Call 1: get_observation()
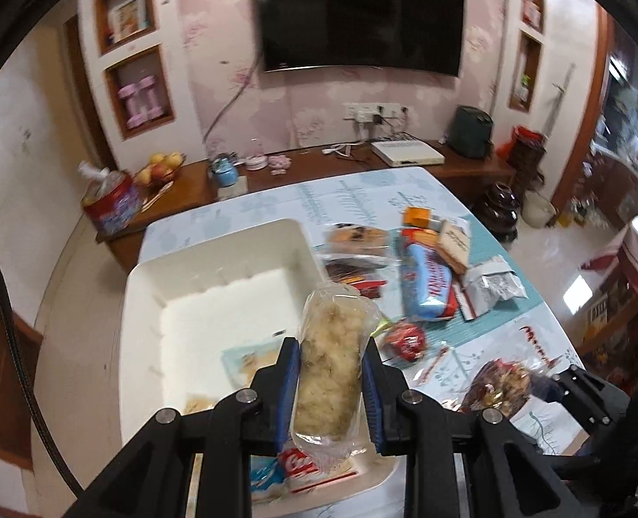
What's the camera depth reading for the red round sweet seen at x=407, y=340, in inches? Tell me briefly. I'd estimate 11 inches.
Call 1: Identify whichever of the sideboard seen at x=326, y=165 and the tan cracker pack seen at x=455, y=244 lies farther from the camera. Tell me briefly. It's the sideboard.
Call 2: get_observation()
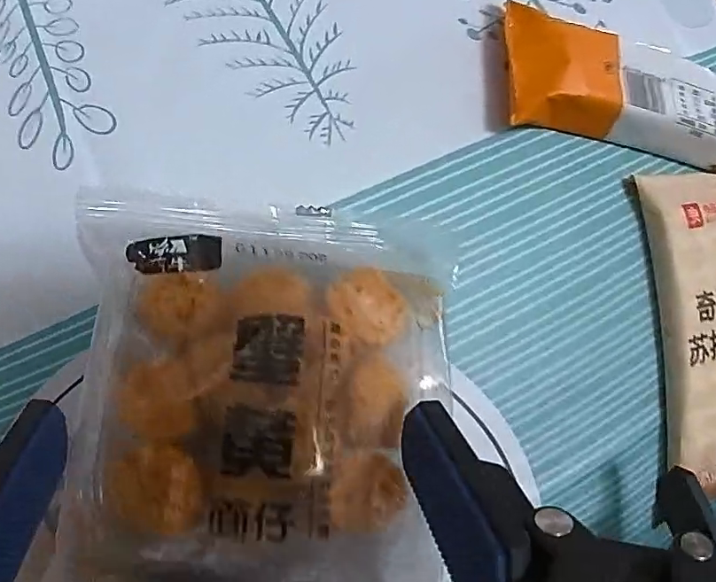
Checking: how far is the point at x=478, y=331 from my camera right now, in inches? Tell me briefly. 7 inches.
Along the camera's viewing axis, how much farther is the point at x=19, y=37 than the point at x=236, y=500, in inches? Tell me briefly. Looks like 2 inches.
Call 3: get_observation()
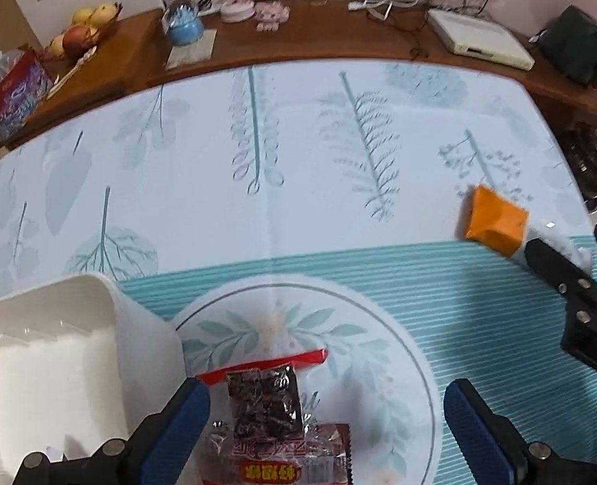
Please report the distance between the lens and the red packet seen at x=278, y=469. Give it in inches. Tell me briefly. 5 inches.
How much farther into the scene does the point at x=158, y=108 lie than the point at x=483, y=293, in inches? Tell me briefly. Roughly 3 inches.
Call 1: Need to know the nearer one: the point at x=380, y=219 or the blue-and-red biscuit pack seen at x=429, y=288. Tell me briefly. Going with the blue-and-red biscuit pack seen at x=429, y=288.
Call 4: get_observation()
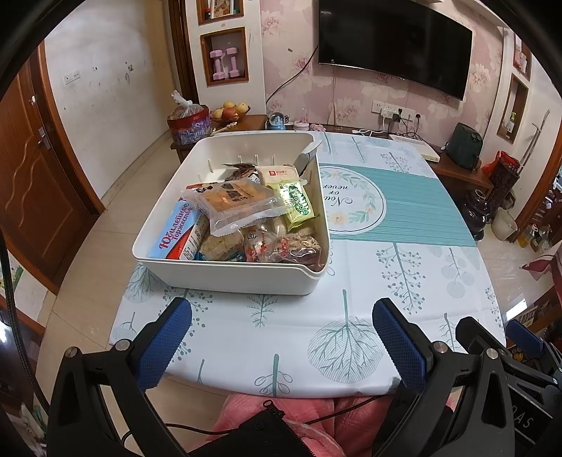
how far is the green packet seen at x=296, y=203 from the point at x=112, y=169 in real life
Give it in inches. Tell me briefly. It comes to 84 inches.
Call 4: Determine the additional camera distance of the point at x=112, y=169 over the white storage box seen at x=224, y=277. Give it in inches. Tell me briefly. Just about 51 inches.
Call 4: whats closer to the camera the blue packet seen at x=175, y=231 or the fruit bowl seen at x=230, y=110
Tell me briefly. Going with the blue packet.
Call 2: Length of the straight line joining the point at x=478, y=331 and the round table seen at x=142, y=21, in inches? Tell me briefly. Roughly 6 inches in a straight line.
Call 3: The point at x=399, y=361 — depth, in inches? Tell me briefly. Depth: 7 inches.
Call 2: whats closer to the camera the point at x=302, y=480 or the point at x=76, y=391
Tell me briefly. Closer: the point at x=302, y=480
